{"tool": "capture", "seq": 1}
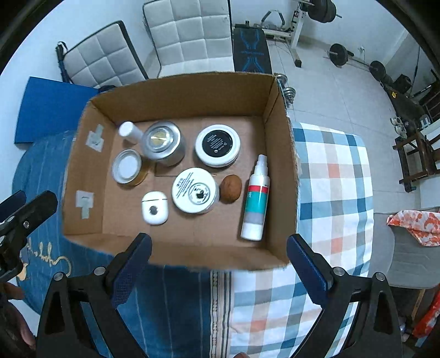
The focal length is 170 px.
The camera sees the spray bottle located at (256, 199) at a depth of 24 centimeters.
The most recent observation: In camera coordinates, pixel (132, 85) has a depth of 21 centimeters.
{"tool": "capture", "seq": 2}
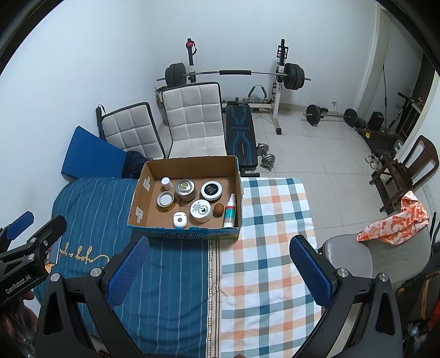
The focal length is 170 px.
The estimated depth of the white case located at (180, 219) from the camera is 53 centimeters.
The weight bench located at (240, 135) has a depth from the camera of 159 centimeters.
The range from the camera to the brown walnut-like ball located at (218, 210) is 53 centimeters.
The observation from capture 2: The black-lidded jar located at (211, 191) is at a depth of 57 centimeters.
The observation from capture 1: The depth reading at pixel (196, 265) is 16 centimeters.
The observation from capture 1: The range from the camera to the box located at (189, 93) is 24 centimeters.
